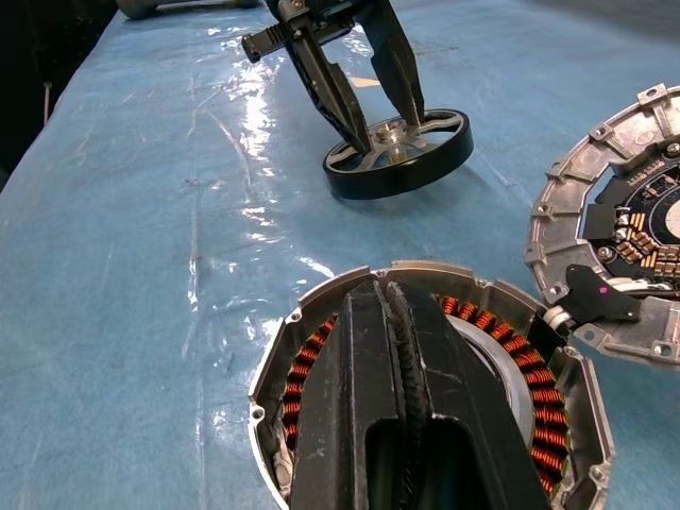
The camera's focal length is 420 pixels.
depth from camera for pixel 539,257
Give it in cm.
Around 13.4 centimetres.
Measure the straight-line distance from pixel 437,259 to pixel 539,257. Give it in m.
Somewhere around 0.063 metres.
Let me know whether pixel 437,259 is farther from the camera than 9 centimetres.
Yep
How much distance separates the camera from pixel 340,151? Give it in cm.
Estimated at 24.8 centimetres.
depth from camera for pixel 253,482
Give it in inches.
That's 5.1 inches.
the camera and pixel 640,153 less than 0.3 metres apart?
Yep
